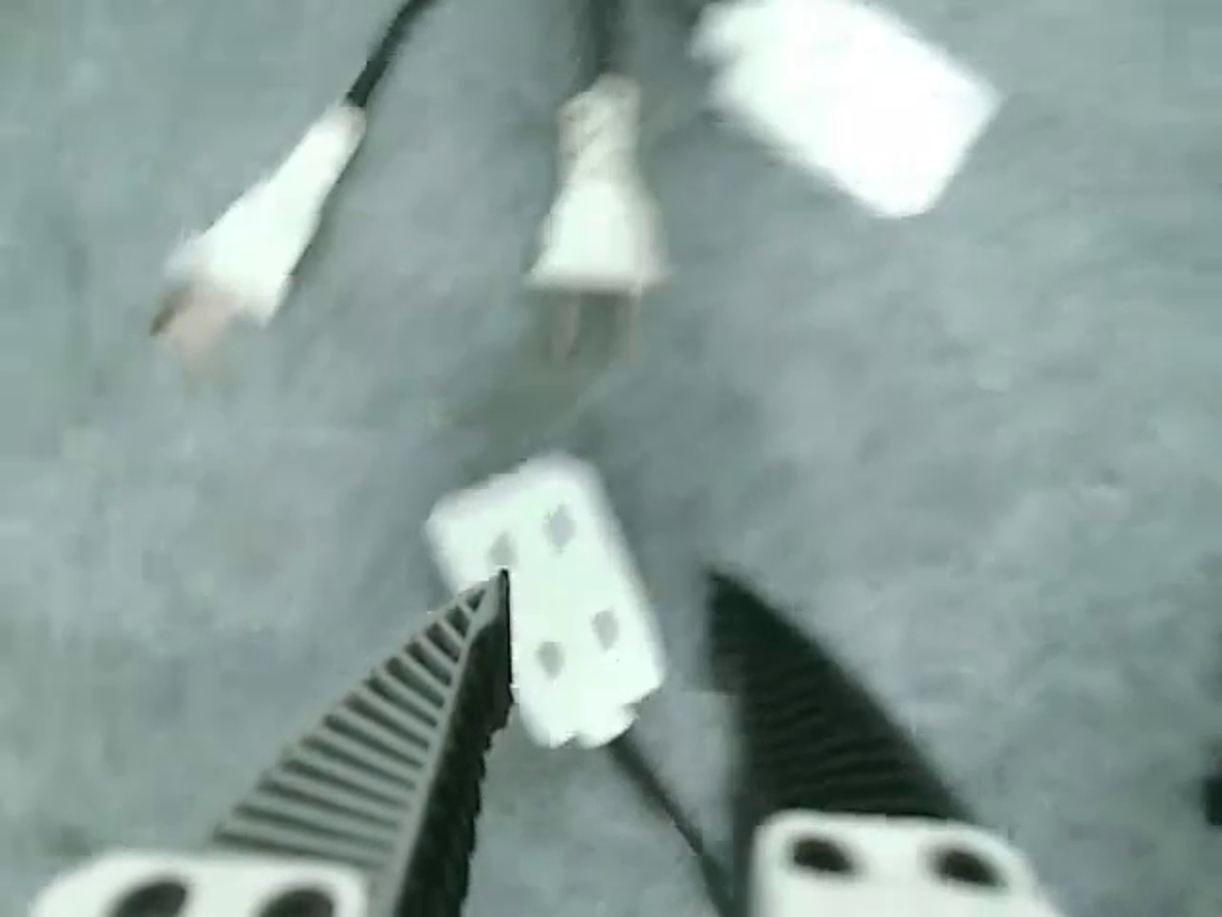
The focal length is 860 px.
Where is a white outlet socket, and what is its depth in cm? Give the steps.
Pixel: (547, 598)
Edge pixels: (496, 473), (613, 737)
Size in the image = √((613 − 496)² + (737 − 473)²) = 289 px
Actual size ≈ 5.5 cm
Distance = focal length × actual size / size in the image = 860 × 5.5 / 289 = 16.4 cm
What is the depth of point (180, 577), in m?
0.155
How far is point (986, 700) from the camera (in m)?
0.199
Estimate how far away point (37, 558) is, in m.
0.149
